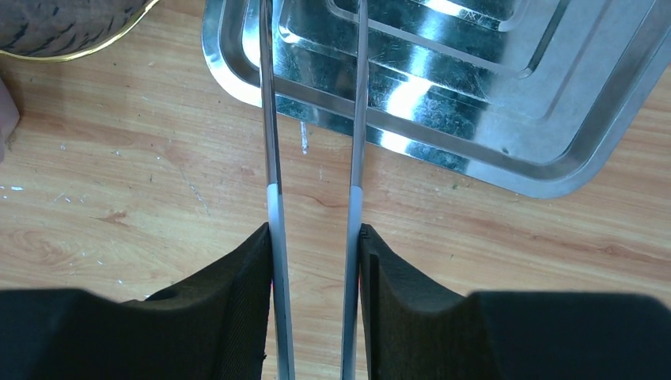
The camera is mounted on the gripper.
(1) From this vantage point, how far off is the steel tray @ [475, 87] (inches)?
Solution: 8.2 inches
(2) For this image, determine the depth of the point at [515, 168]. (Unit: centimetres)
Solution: 21.9 centimetres
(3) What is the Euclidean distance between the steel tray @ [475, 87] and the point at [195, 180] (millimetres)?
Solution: 197 millimetres
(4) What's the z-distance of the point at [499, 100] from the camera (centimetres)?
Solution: 21.0 centimetres
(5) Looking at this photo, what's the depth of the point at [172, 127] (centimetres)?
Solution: 22.9 centimetres
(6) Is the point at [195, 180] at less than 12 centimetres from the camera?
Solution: Nope
